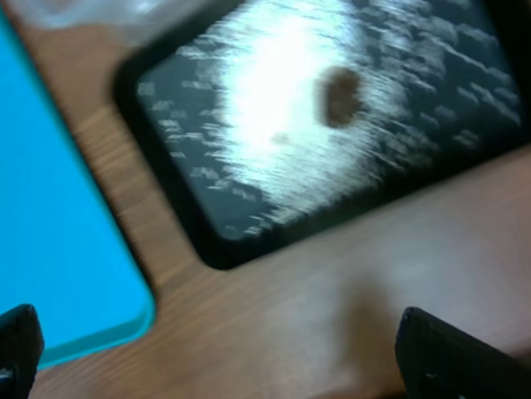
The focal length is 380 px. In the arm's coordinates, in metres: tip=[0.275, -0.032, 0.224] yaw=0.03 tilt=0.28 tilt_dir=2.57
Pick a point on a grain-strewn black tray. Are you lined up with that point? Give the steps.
Grain-strewn black tray: pixel (234, 232)
Going straight down, the gripper lands at: (282, 160)
Error right in the picture ≈ -0.040 m
Error up in the picture ≈ -0.069 m
Picture right, in the arm's axes = (cos(yaw), sin(yaw)) = (cos(0.03), sin(0.03)) = (1.000, 0.030)
Picture up, in the arm's axes = (-sin(yaw), cos(yaw)) = (-0.030, 1.000)
Move = error right * picture right + error up * picture up = -0.040 * (1.000, 0.030) + (-0.069) * (-0.030, 1.000) = (-0.038, -0.070) m
Target = tip + move = (0.275, -0.032) + (-0.038, -0.070) = (0.237, -0.102) m
Distance to move = sqrt((-0.038)^2 + (-0.070)^2) = 0.080 m
Lined up (within 0.02 m)? 0.080 >= 0.02, so no
